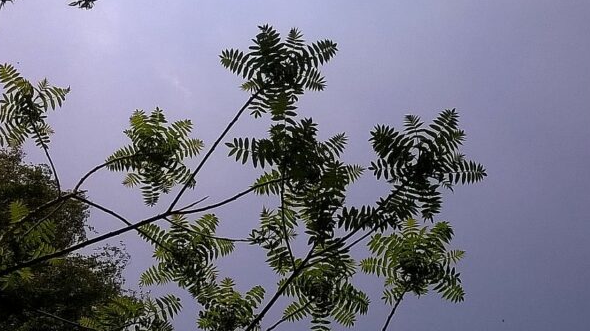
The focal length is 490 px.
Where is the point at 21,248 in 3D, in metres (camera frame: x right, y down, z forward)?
(-1.30, 0.39, 2.46)

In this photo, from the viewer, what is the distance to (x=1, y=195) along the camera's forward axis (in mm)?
11543

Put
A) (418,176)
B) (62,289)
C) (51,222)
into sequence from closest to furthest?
(418,176)
(51,222)
(62,289)

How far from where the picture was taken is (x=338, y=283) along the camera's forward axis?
2.74m

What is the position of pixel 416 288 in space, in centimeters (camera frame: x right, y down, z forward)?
(68, 68, 271)

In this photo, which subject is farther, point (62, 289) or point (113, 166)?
point (62, 289)

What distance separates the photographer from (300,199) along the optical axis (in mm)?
2466

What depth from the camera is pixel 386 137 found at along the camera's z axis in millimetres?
2276

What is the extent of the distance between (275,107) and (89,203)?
3.24ft

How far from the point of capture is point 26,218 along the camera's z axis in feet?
8.10

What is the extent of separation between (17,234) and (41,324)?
11.8 metres

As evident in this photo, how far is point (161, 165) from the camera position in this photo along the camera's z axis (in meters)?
2.72

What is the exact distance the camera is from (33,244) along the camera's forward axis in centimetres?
255

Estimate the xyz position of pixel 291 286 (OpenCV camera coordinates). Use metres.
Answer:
(-0.01, 0.67, 2.77)

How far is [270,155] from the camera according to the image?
2.33 m

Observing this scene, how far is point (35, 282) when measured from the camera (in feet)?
39.1

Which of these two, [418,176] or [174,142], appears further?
[174,142]

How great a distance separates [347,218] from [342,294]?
2.07ft

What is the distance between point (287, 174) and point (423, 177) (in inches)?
25.8

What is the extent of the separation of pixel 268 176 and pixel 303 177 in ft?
1.12

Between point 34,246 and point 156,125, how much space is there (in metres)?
0.86

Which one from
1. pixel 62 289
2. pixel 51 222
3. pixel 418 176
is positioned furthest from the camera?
pixel 62 289

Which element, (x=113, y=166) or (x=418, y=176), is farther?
(x=113, y=166)
